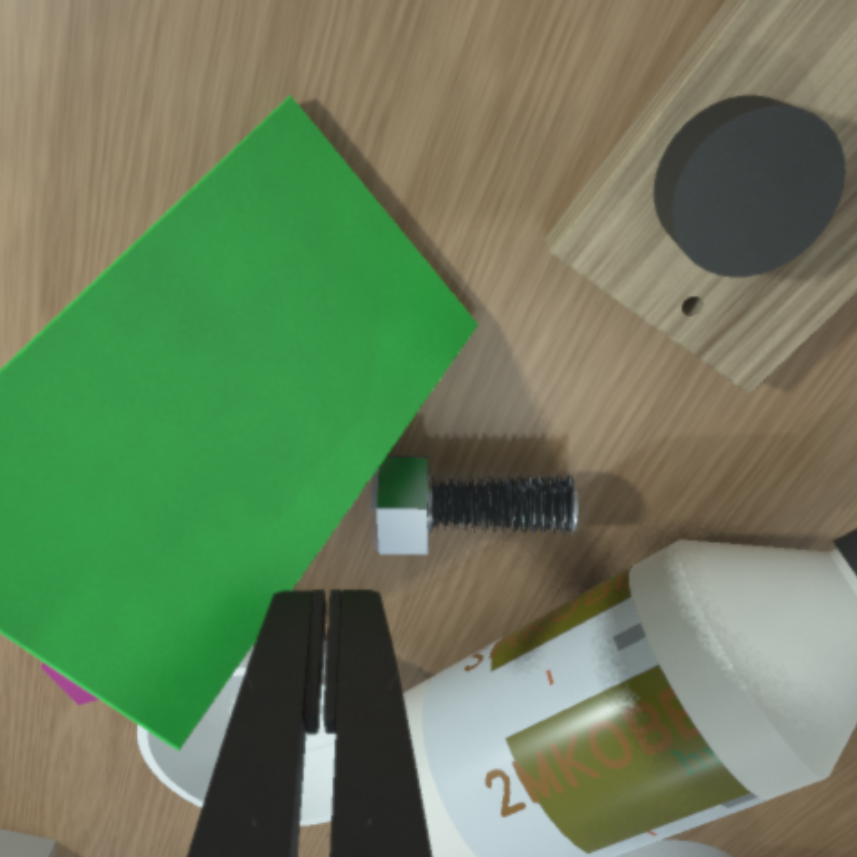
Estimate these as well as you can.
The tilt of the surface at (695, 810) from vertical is 81°.
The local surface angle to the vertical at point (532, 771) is 48°.
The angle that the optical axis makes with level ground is 60°.
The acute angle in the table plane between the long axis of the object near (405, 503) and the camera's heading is 87°.
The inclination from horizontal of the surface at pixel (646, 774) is 22°.
